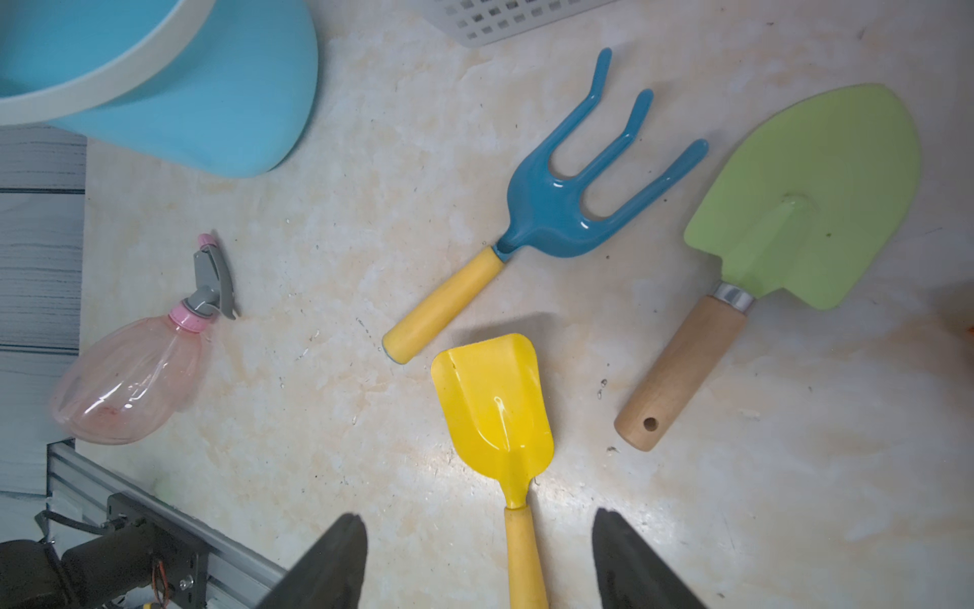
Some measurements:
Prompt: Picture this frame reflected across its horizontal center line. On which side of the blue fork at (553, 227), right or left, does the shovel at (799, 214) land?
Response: right

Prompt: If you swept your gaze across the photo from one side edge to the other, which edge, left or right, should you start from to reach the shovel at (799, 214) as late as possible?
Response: left

